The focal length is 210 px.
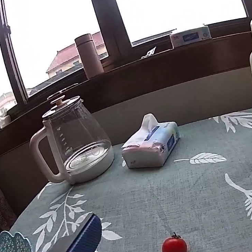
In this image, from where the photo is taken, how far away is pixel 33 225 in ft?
1.28

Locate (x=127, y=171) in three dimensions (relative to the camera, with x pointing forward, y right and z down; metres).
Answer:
(0.458, 0.001, 0.100)

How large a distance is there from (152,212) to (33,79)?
2.970 feet

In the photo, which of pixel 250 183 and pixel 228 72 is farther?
pixel 228 72

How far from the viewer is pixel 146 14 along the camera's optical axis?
2.505 feet

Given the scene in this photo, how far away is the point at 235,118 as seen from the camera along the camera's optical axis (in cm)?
48.4

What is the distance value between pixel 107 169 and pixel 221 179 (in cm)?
30.2

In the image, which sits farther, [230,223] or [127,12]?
[127,12]

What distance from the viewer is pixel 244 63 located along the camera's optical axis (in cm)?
58.0

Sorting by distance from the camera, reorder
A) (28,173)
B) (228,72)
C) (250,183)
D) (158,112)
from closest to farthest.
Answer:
1. (250,183)
2. (228,72)
3. (158,112)
4. (28,173)

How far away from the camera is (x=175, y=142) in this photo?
0.49 meters

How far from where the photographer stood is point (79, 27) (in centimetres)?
83.7

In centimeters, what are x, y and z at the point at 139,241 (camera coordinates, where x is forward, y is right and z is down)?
(25.6, 1.2, 15.5)

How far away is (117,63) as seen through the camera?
0.82 metres

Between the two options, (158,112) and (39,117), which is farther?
(39,117)

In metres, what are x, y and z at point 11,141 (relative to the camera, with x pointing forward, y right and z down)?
(0.892, -0.544, 0.053)

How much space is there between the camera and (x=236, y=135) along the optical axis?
0.42 metres

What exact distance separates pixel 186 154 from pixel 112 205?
7.38 inches

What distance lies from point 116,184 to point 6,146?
75.0 cm

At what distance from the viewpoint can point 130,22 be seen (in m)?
0.79

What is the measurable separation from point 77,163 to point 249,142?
16.23 inches

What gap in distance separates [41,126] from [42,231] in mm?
538

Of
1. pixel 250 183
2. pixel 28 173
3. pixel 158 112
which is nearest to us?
pixel 250 183
